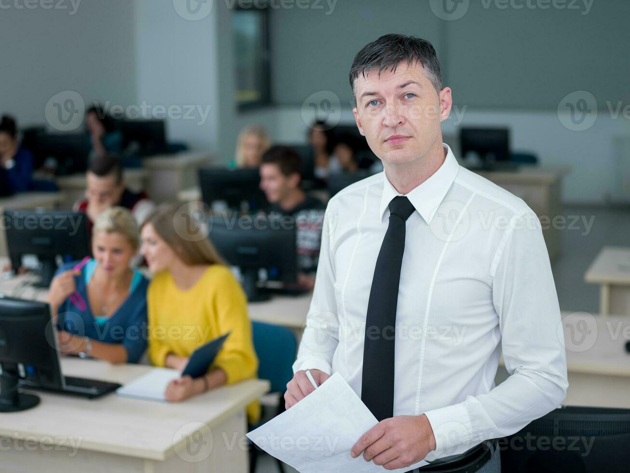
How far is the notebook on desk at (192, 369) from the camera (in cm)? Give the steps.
Edges: (117, 394), (229, 335)
True span: about 42.9 cm
Span in pixels = sqrt((229 - 117)^2 + (394 - 335)^2) = 127 px
Focal length: about 740 px
Depth = focal length * true span / span in pixels = 740 * 42.9 / 127 = 250.0 cm
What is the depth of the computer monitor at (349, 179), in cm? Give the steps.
Edges: (330, 197), (371, 174)
True span: about 31.1 cm
Span in pixels = sqrt((371 - 330)^2 + (197 - 174)^2) = 47 px
Depth = focal length * true span / span in pixels = 740 * 31.1 / 47 = 489.7 cm
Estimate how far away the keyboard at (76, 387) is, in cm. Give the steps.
Edges: (22, 379), (114, 392)
True span: about 32.4 cm
Span in pixels = sqrt((114 - 22)^2 + (392 - 379)^2) = 93 px
Depth = focal length * true span / span in pixels = 740 * 32.4 / 93 = 257.8 cm
